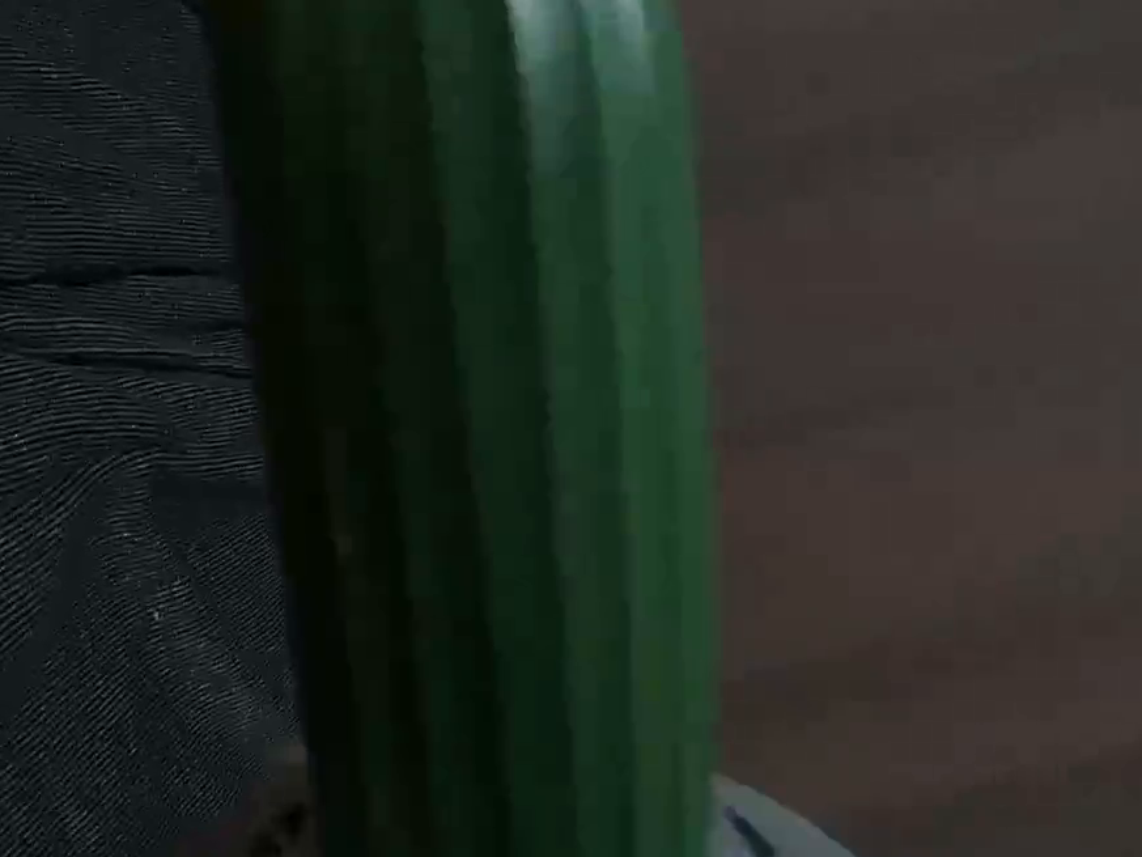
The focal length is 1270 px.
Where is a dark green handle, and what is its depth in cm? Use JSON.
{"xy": [457, 124], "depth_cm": 7.1}
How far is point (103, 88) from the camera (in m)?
0.317
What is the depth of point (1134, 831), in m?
1.092
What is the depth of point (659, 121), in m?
0.078
